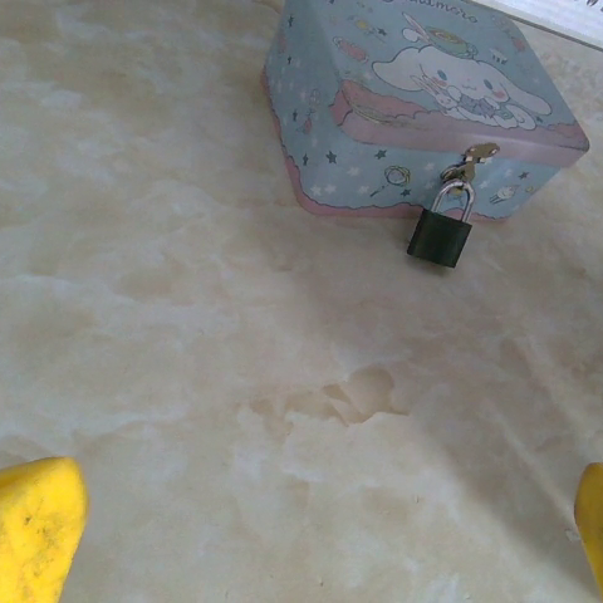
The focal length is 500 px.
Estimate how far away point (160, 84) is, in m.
0.290
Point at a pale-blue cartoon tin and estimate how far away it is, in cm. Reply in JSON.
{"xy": [411, 101], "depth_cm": 24.7}
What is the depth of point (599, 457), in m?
0.281
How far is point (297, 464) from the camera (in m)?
0.211
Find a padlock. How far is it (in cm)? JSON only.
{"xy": [440, 234], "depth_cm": 28.7}
